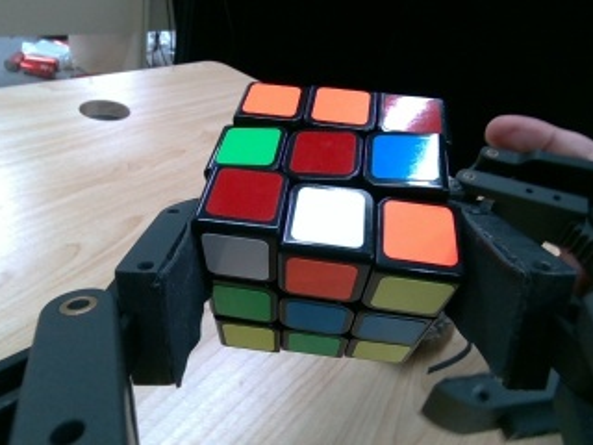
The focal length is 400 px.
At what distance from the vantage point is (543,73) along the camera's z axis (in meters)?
0.73

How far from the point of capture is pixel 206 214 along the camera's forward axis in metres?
0.09

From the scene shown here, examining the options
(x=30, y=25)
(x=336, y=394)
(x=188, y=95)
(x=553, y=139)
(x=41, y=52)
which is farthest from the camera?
(x=41, y=52)

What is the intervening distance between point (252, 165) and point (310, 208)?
2.0 centimetres

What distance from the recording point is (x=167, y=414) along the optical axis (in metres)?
0.19

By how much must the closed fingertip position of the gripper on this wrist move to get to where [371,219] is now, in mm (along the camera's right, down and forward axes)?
(11, -7, -21)

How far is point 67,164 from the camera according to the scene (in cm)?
31.9

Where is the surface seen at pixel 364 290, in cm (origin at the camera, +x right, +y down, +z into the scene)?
(1.6, 1.6, 9.4)

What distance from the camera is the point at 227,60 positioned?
4.886 ft

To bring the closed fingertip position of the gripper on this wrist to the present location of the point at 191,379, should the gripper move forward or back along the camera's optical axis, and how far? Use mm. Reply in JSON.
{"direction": "forward", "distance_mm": 91}

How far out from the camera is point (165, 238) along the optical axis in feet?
0.28

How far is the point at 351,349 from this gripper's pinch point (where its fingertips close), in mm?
33

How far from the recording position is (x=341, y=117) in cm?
11.7

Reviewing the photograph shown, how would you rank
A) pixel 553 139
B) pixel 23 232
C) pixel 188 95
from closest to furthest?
pixel 553 139 → pixel 23 232 → pixel 188 95

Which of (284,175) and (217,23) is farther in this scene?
(217,23)

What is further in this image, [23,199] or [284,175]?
[23,199]

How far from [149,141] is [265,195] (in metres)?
0.32

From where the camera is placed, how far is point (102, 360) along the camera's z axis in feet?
0.19

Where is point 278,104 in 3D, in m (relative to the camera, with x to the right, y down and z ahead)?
(-0.005, -0.036, 0.123)

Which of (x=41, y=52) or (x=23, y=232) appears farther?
(x=41, y=52)

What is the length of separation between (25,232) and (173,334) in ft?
0.76

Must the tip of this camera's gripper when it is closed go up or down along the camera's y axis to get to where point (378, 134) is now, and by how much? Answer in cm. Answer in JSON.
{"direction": "up", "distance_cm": 3.0}

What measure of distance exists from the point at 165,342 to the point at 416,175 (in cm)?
6.8

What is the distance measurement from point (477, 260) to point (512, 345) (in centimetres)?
1.8

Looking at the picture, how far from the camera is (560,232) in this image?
0.518 feet

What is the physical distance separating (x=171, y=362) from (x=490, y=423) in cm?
9.0

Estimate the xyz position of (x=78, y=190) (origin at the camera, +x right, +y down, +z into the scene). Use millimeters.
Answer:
(-166, -25, 298)
